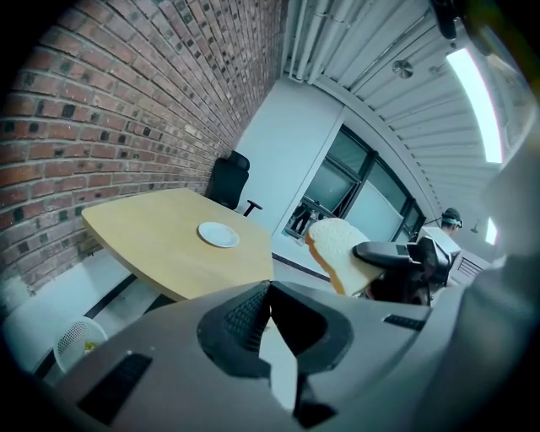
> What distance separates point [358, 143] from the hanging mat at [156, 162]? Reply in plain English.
The camera can't see the hanging mat from here.
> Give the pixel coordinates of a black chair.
[229, 179]
